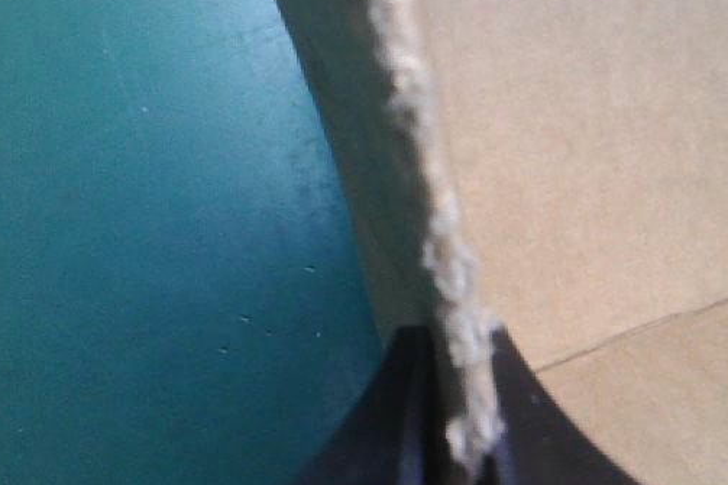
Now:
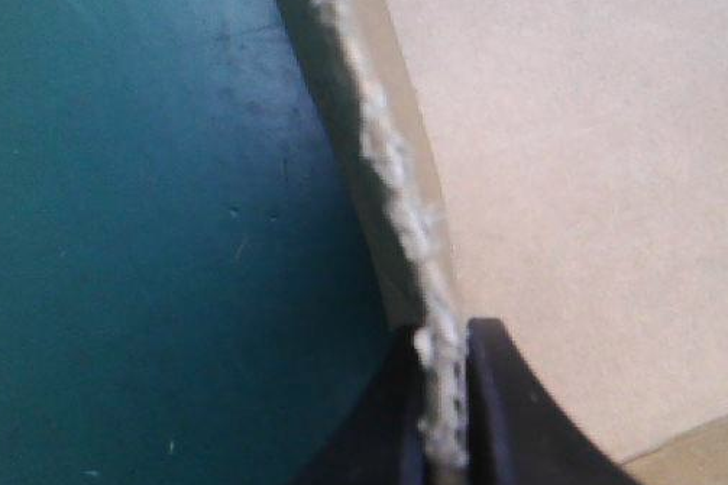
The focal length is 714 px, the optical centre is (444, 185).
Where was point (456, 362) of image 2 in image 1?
moved
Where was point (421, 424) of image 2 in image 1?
on the gripper
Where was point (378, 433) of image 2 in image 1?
on the gripper
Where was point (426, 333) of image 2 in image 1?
moved
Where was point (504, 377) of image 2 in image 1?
on the gripper
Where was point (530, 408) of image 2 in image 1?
on the gripper
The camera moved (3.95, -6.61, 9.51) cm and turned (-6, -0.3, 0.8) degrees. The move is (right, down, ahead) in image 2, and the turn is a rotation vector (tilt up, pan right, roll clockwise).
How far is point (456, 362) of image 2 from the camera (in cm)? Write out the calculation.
In image 1: it moved, so can't triangulate
Estimated depth ≈ 9.2 cm
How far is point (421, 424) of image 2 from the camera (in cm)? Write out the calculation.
In image 1: it moves with the camera, so can't triangulate
Estimated depth ≈ 8.5 cm
